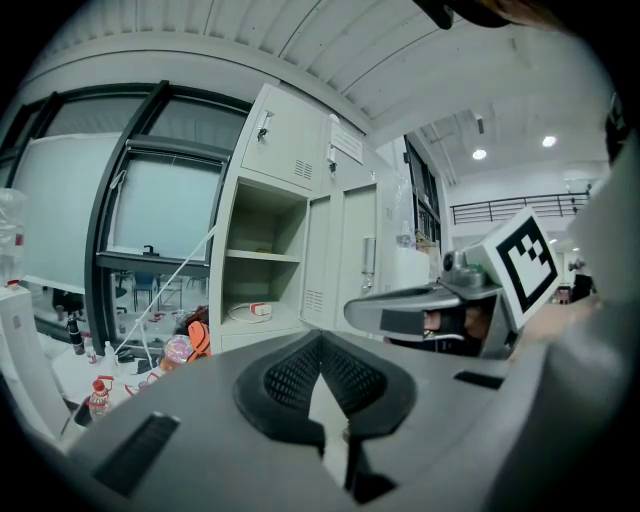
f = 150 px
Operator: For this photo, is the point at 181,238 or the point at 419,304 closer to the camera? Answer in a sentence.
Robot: From the camera's viewpoint, the closer of the point at 181,238 and the point at 419,304 is the point at 419,304.
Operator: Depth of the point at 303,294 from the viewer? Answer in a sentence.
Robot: From the look of it, the point at 303,294 is 504 mm from the camera.
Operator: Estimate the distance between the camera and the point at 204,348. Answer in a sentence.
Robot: In camera coordinates, the point at 204,348 has a depth of 624 mm.
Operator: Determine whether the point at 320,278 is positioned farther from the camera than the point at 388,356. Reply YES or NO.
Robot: YES
